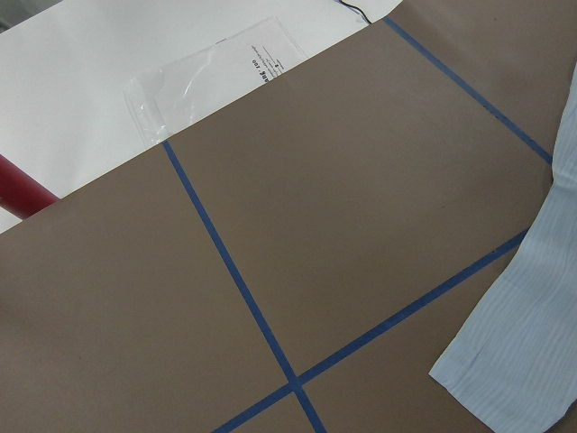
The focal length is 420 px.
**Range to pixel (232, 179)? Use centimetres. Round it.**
58 cm

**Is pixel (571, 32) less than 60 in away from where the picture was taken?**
Yes

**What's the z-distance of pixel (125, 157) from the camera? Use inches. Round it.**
30 in

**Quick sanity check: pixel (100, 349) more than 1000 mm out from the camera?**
No

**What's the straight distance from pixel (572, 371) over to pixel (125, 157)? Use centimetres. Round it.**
73 cm

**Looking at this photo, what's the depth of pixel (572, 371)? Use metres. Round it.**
0.41 m

